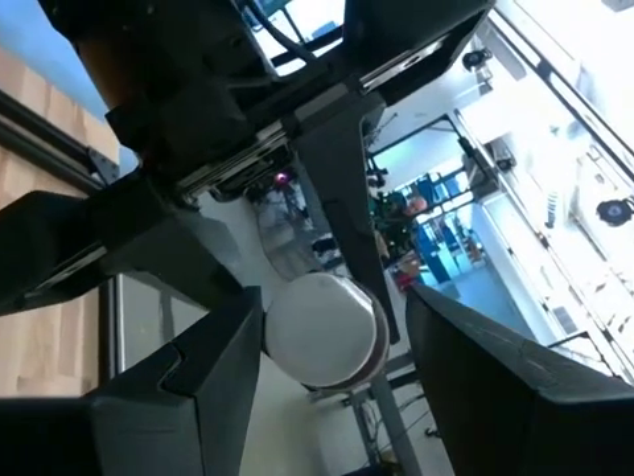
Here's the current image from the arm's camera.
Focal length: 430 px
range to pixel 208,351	7 centimetres
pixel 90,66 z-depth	13 centimetres
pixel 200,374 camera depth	6 centimetres
